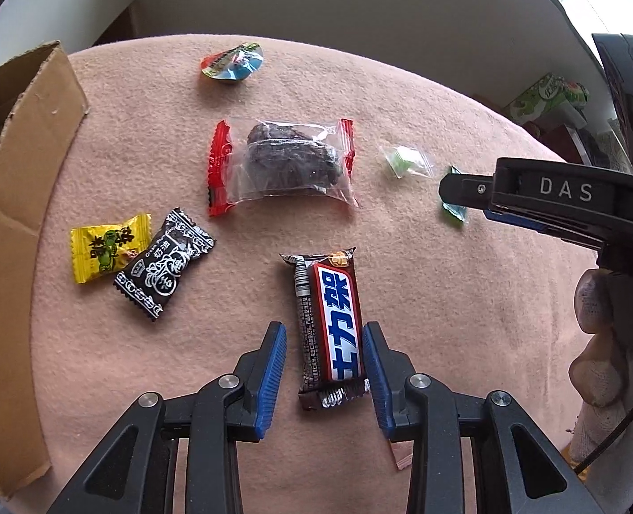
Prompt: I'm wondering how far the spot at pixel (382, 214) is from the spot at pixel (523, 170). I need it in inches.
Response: 3.5

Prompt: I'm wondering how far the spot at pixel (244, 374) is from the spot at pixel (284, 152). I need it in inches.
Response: 3.8

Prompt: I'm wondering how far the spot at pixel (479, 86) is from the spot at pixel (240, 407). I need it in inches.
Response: 36.8

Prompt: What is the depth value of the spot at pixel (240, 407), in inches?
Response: 2.8

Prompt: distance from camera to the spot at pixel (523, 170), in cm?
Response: 7.9

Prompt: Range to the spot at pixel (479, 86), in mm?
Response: 607

